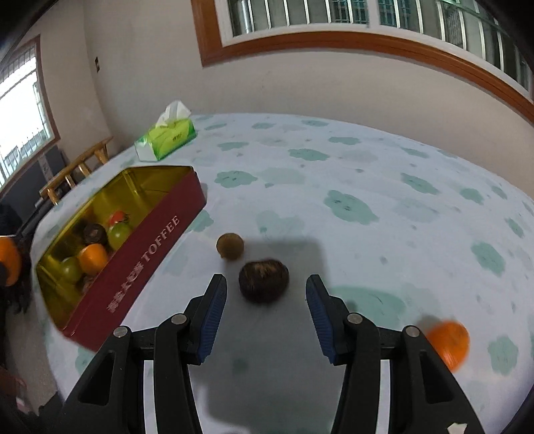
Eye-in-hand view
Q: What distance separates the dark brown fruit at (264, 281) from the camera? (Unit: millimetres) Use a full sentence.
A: The distance from the camera to the dark brown fruit at (264, 281) is 144 millimeters.
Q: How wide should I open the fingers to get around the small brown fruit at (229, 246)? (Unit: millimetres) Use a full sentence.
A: Side to side, the width of the small brown fruit at (229, 246) is about 25 millimeters.
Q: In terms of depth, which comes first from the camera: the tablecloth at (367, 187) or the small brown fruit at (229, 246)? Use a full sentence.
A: Between the tablecloth at (367, 187) and the small brown fruit at (229, 246), the one closer to the camera is the small brown fruit.
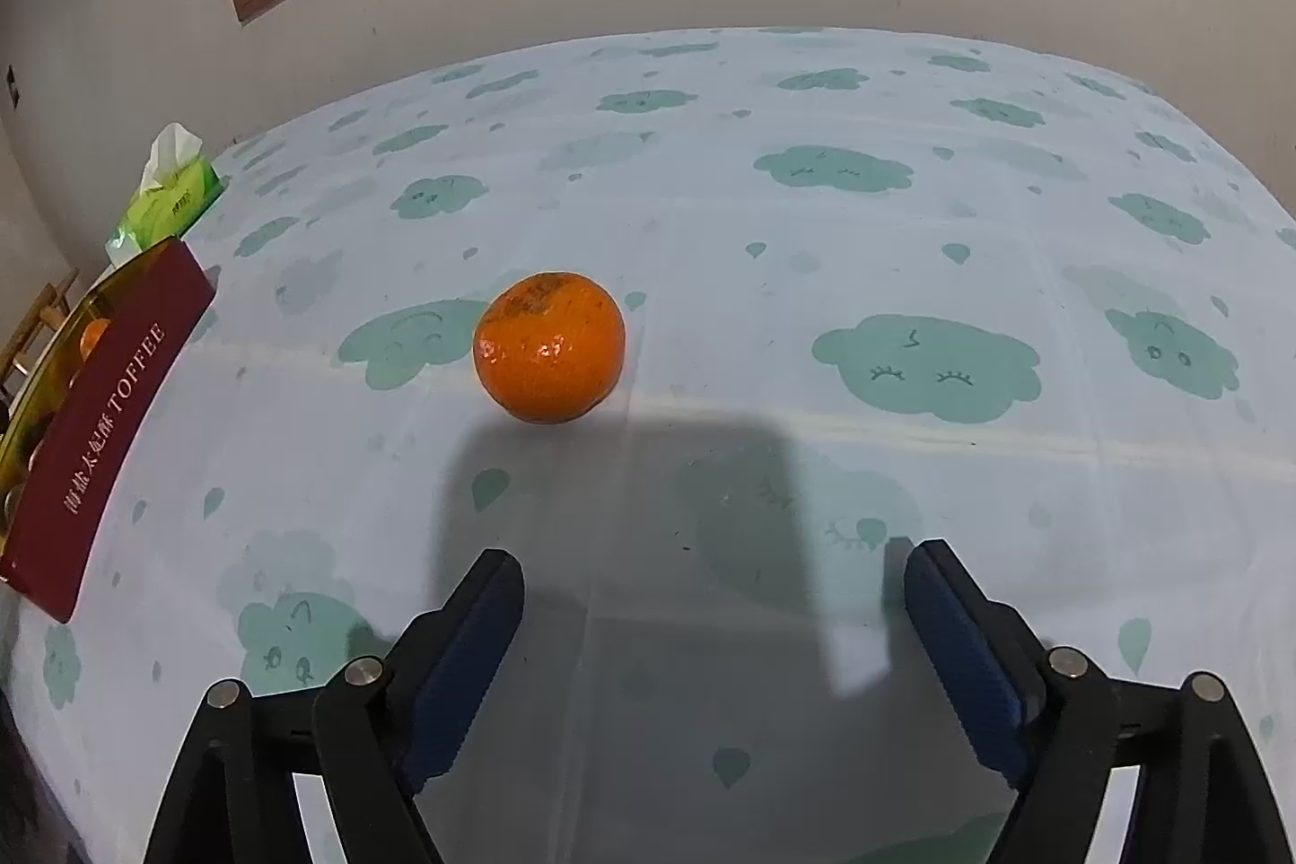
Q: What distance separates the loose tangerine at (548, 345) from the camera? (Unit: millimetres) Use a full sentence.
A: The distance from the camera to the loose tangerine at (548, 345) is 133 millimeters.
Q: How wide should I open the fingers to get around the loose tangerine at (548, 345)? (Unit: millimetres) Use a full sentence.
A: Side to side, the width of the loose tangerine at (548, 345) is about 41 millimeters.
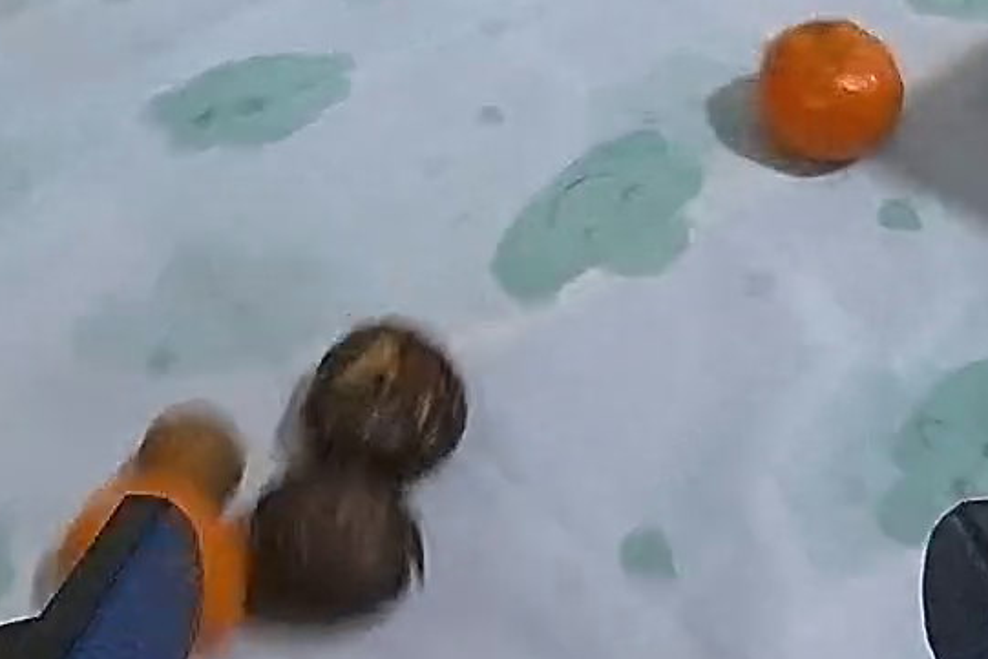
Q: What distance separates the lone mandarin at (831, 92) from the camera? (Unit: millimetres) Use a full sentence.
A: The distance from the camera to the lone mandarin at (831, 92) is 300 millimeters.
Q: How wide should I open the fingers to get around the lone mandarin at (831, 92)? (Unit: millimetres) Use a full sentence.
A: Side to side, the width of the lone mandarin at (831, 92) is about 44 millimeters.
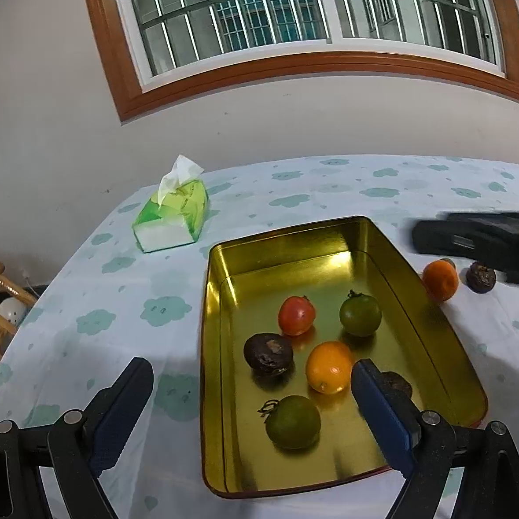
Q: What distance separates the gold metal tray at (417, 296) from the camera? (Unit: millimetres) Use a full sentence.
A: The distance from the camera to the gold metal tray at (417, 296) is 194 millimeters.
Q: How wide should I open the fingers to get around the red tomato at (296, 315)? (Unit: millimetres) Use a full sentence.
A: Side to side, the width of the red tomato at (296, 315) is about 33 millimeters.
